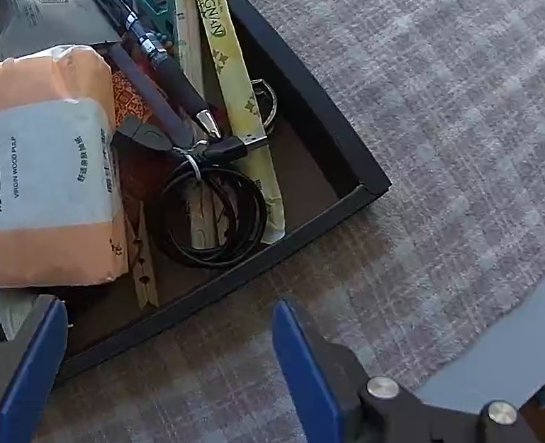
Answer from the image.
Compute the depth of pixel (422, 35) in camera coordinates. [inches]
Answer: 10.9
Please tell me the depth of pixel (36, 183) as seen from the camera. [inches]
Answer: 6.6
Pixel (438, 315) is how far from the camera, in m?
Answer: 0.243
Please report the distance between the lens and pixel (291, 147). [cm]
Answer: 25.9
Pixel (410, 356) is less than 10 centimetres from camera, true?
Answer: no
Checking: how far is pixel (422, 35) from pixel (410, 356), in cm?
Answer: 20.9
